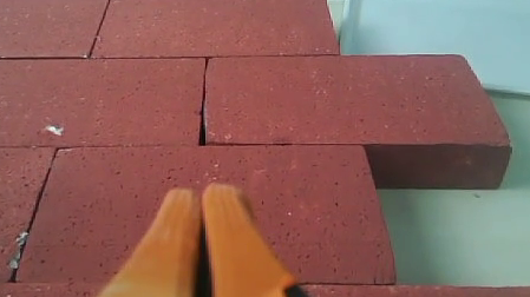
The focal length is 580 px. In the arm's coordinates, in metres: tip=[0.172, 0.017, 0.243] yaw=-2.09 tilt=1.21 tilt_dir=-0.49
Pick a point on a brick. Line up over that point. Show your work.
Brick: at (209, 169)
Going straight down, the gripper lands: below the image
Error right in the image ≈ -0.010 m
Error up in the image ≈ 0.211 m
Image right, in the arm's axes = (cos(yaw), sin(yaw)) = (cos(-2.09), sin(-2.09)) = (-0.496, -0.868)
Image up, in the arm's axes = (-sin(yaw), cos(yaw)) = (0.868, -0.496)
Move = error right · image right + error up · image up = -0.010 · (-0.496, -0.868) + 0.211 · (0.868, -0.496) = (0.188, -0.096) m
Goal = tip + move = (0.172, 0.017) + (0.188, -0.096) = (0.360, -0.079) m
Distance to move = √(0.188² + (-0.096)²) = 0.211 m
Lined up before moving (within 0.02 m)? 0.211 ≥ 0.02, so no
